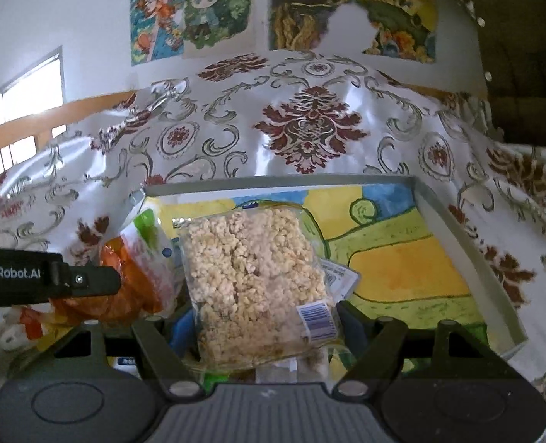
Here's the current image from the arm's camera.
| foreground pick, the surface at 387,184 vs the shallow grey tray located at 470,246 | the shallow grey tray located at 470,246 |
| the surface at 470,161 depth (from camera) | 34 centimeters |
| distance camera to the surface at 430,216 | 29 centimeters |
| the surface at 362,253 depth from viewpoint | 27 centimeters |
